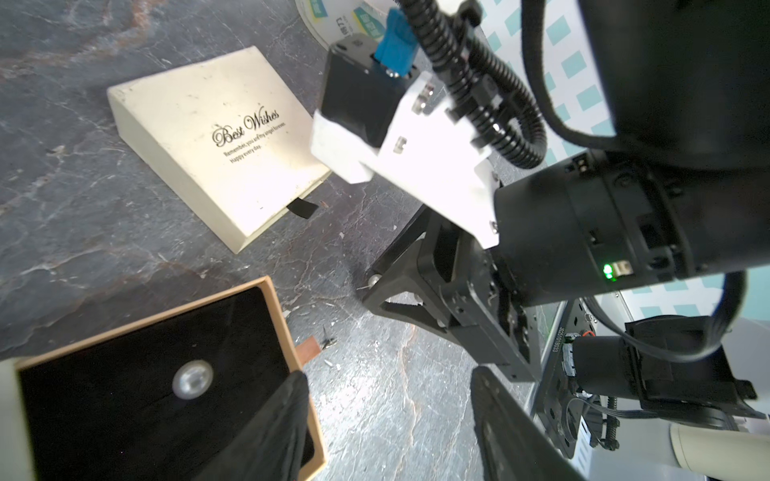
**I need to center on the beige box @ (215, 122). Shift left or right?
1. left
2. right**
1. left

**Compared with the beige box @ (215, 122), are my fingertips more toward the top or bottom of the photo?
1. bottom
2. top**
1. bottom

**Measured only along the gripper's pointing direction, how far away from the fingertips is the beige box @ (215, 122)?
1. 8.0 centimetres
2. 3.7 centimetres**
1. 8.0 centimetres

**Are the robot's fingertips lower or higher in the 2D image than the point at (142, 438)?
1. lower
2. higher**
2. higher

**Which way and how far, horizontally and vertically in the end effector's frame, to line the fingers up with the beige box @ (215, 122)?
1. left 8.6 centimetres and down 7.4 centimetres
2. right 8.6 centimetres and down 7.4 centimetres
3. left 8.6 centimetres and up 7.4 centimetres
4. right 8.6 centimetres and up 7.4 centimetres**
3. left 8.6 centimetres and up 7.4 centimetres

